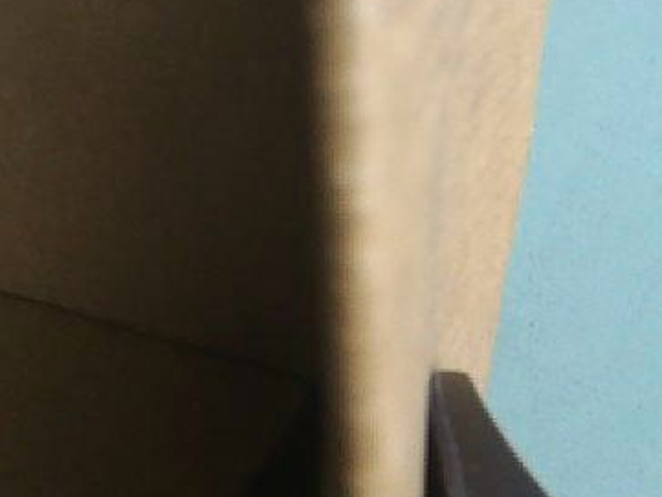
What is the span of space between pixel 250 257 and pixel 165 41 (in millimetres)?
49

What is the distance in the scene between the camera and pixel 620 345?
43.2cm

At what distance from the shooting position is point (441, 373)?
11.8 cm

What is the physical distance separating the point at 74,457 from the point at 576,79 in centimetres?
33.8

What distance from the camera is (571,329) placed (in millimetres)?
425

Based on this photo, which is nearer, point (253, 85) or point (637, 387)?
point (253, 85)

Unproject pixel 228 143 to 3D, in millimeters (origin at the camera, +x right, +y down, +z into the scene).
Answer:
(-21, -22, 189)

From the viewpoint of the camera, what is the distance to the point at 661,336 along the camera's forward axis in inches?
17.30

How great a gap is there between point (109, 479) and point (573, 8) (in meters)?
0.36

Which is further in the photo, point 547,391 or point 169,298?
point 547,391

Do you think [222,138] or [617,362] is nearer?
[222,138]

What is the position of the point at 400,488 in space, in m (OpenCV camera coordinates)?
(0.007, 0.023, 0.087)

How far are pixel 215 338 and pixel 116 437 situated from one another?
30 millimetres

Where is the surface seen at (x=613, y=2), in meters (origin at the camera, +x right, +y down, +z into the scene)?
(0.148, -0.129, 0.463)

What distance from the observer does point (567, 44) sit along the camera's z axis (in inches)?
17.72

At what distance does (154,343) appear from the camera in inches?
8.30

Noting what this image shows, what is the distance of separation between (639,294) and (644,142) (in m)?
0.08

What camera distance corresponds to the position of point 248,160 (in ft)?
0.62

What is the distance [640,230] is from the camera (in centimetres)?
44.6

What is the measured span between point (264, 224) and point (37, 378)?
0.195ft

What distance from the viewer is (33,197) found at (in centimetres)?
20.1
